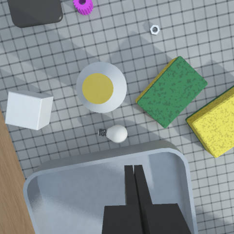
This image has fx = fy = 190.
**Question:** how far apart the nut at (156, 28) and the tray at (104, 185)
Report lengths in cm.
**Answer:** About 27.1 centimetres

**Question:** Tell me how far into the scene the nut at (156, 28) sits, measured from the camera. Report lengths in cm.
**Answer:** About 28.1 centimetres

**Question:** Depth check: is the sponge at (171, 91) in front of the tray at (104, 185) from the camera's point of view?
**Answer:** Yep

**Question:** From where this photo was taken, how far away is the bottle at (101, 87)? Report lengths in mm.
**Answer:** About 183 millimetres

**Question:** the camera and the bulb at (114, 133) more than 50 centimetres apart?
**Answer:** Nope

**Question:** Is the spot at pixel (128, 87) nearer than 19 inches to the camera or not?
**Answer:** Yep

